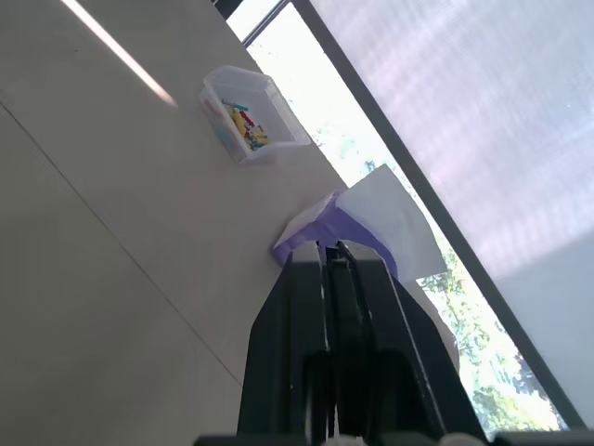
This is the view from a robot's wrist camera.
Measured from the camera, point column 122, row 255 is 23.8 centimeters away.
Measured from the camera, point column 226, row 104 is 43.1 centimeters away.
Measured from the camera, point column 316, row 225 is 35.1 centimeters away.
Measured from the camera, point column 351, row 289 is 7.3 centimeters away.
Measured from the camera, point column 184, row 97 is 38.8 centimeters away.
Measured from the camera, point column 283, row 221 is 41.2 centimeters away.
